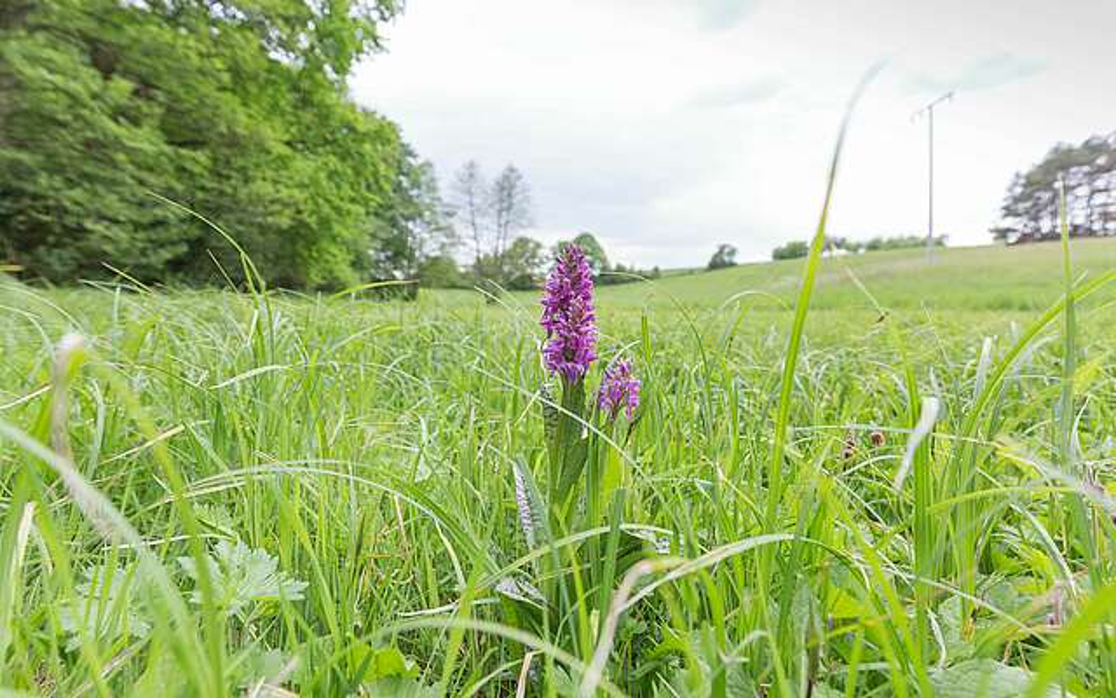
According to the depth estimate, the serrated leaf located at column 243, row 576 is 16.5 inches from the camera.
